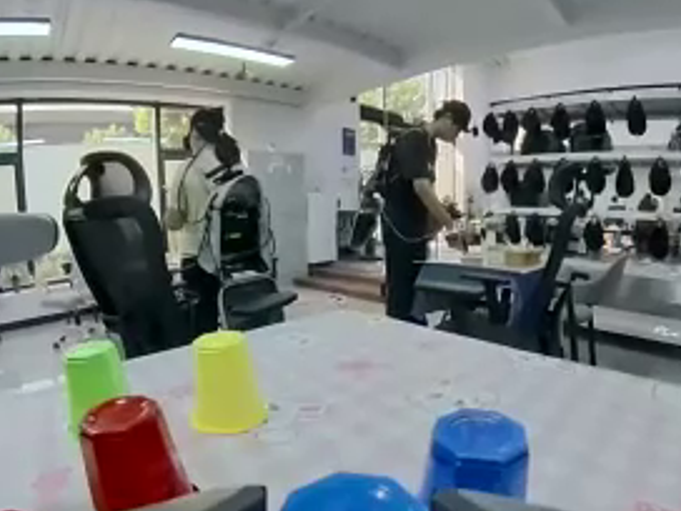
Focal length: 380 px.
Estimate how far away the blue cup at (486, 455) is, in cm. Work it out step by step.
True size ≈ 4.4 cm
Endpoints: (431, 455), (527, 455)
Size in the image = 527 − 431 = 96 px
Depth = focal length × true size ÷ size in the image = 380 × 4.4 ÷ 96 = 17.4 cm
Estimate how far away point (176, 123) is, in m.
4.328
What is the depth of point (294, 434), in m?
0.315
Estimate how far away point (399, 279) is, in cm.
250.9
